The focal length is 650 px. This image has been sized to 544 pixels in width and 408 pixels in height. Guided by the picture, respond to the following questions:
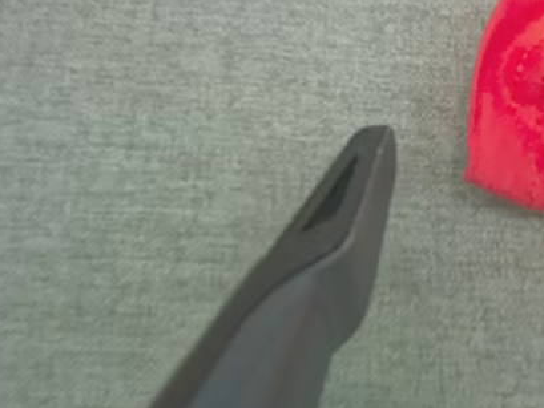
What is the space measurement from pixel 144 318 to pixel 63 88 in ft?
0.14

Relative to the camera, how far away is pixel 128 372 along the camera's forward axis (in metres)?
0.13

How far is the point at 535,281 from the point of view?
113 millimetres

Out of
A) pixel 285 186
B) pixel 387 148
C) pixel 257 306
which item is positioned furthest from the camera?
pixel 285 186

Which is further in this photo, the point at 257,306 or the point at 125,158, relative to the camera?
the point at 125,158

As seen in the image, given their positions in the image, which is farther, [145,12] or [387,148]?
[145,12]

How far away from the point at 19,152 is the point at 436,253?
2.95 inches

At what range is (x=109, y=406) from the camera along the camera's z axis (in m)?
0.13

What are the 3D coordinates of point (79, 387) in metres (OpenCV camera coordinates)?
(-0.030, 0.030, 0.128)

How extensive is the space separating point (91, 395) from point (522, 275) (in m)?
0.07

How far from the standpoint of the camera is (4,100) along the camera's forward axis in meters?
0.13

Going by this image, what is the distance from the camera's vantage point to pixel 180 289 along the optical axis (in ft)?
0.41

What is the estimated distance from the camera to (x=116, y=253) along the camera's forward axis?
0.13 meters

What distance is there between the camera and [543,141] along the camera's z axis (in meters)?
0.11

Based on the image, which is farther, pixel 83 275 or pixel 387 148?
pixel 83 275

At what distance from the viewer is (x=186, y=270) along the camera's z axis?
0.12 m

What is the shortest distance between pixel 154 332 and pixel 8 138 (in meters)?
0.04

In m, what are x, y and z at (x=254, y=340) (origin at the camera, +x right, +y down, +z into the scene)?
(-0.001, 0.014, 0.076)

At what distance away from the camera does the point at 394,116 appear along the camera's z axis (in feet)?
0.39

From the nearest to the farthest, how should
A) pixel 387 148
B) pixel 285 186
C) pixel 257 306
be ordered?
pixel 257 306
pixel 387 148
pixel 285 186

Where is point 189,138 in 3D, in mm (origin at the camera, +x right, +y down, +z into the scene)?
(-14, -12, 127)
